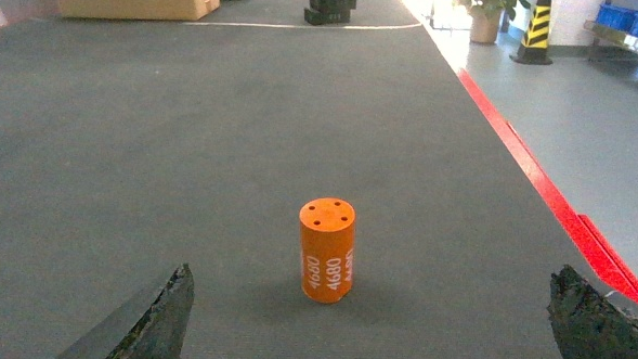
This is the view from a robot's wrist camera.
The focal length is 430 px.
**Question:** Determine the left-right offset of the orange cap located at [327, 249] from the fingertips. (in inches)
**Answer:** left 0.5 inches

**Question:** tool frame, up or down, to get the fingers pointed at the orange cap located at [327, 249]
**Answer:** down

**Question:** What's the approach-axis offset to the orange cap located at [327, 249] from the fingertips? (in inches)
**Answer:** 7.6 inches

